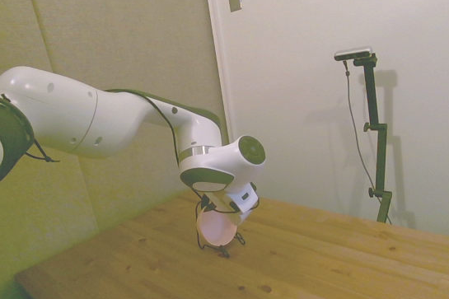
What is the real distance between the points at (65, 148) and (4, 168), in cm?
11.4
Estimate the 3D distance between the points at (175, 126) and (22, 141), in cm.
32.8
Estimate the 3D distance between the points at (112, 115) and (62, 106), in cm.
6.9
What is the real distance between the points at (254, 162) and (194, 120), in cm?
15.6
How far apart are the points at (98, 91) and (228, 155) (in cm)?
26.3
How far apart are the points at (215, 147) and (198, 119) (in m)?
0.071
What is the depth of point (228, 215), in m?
0.828
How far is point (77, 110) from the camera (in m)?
0.446
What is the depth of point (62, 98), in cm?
43.4
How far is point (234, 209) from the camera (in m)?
0.768
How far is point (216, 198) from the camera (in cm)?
82.4
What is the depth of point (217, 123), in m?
0.711
